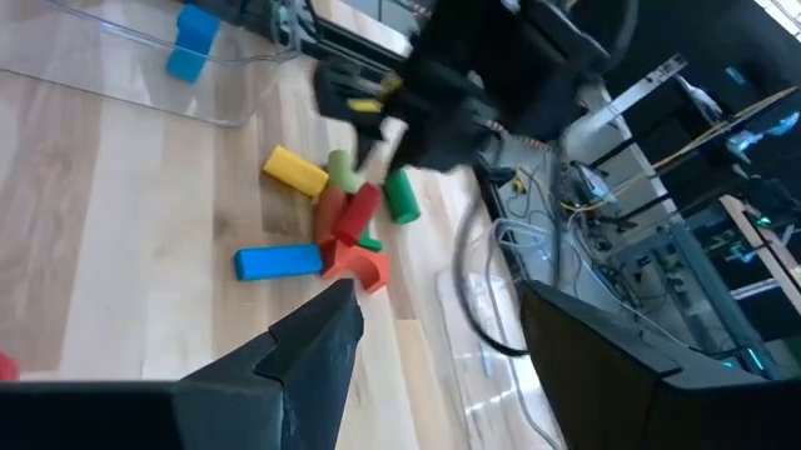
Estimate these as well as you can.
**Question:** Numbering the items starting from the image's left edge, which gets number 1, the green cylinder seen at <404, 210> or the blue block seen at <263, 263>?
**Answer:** the blue block

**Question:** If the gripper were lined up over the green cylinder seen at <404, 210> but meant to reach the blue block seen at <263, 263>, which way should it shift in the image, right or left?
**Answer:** left

